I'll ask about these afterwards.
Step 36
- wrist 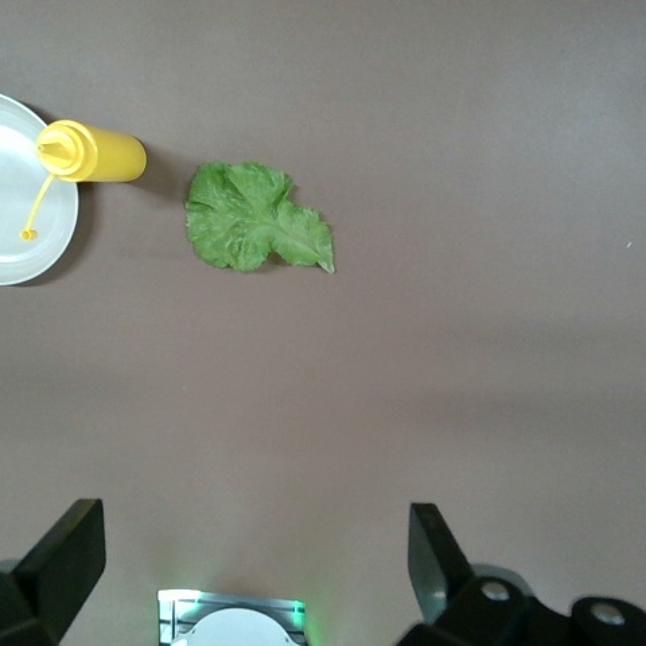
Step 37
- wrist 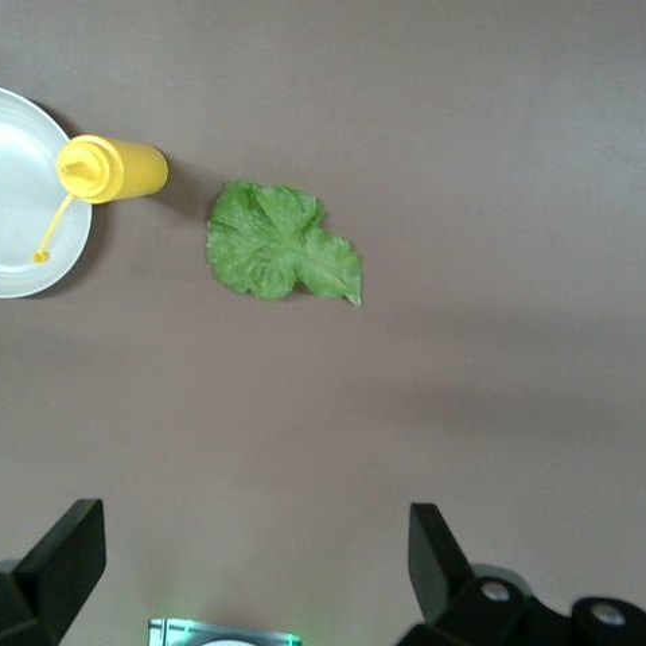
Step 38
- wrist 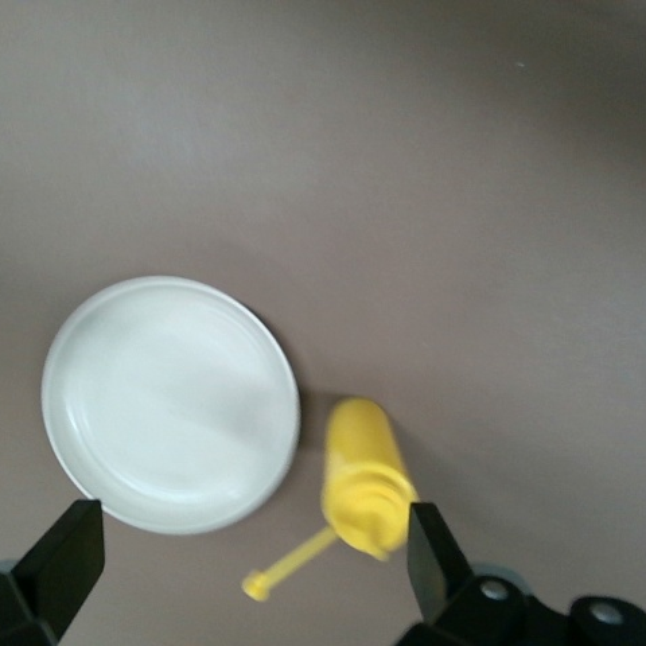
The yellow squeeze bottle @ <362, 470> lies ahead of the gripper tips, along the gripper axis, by 0.105 m.
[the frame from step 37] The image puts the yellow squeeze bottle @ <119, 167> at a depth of 0.375 m.
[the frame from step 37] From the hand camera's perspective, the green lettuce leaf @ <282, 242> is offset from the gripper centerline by 0.099 m up.
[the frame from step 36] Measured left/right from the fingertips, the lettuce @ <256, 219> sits 0.026 m to the left.
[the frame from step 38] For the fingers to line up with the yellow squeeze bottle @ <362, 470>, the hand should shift 0.047 m to the right.
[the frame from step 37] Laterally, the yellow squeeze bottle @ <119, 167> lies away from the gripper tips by 0.114 m to the left.
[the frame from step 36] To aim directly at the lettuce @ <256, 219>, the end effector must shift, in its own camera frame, up.
